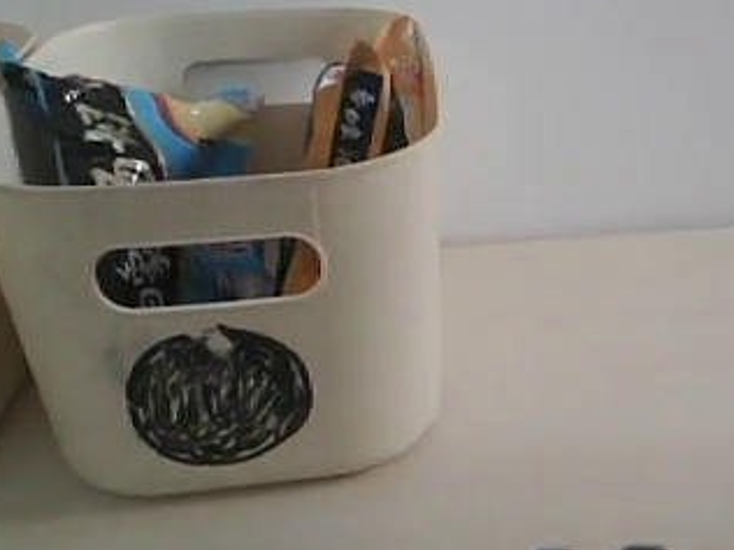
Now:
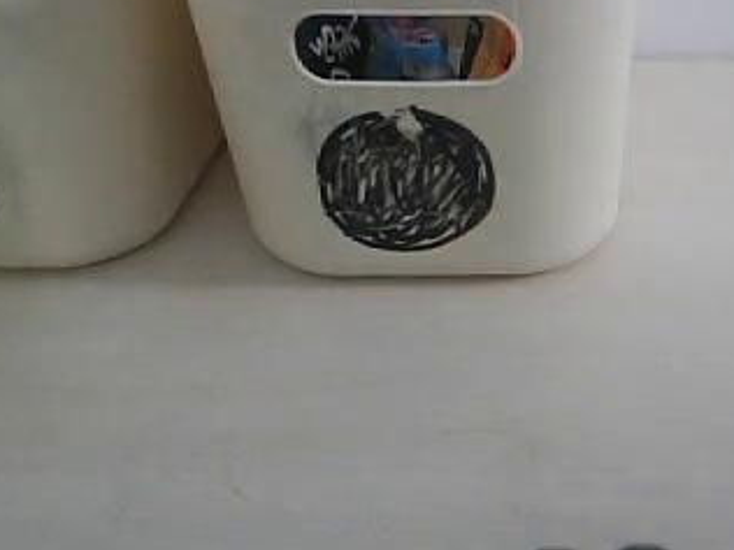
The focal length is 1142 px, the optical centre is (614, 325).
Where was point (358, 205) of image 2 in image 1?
[172, 425]
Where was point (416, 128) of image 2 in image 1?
[227, 346]
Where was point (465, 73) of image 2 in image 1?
[280, 282]
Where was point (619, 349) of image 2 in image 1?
[447, 541]
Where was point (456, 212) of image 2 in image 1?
[274, 422]
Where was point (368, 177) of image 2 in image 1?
[180, 397]
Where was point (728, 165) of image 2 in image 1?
[546, 345]
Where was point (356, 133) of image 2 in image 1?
[165, 356]
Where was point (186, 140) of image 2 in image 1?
out of view
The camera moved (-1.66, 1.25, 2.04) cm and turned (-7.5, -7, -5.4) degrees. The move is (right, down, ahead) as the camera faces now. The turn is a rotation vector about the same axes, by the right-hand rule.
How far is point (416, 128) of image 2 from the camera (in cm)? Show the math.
In image 1: (227, 346)
Lens distortion: small
Corrected for the turn = (227, 346) rotated by (7.5, 7, 5.4) degrees = (381, 169)
Shift in y = 169 − 128 = 41 px
Pixels from centre = 169 − 325 = -156 px
Depth = (focal length × move down − pixels from centre × move ahead) ÷ shift = (1142 × 1.25 − (-156) × 2.04) ÷ 41 = (1427.5 − (-318.24)) ÷ 41 = 1745.74 ÷ 41 = 42.6 cm
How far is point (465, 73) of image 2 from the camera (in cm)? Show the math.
In image 1: (280, 282)
Lens distortion: small
Corrected for the turn = (280, 282) rotated by (7.5, 7, 5.4) degrees = (435, 109)
Shift in y = 109 − 73 = 36 px
Pixels from centre = 109 − 325 = -216 px
Depth = (focal length × move down − pixels from centre × move ahead) ÷ shift = (1142 × 1.25 − (-216) × 2.04) ÷ 36 = (1427.5 − (-440.64)) ÷ 36 = 1868.14 ÷ 36 = 51.9 cm
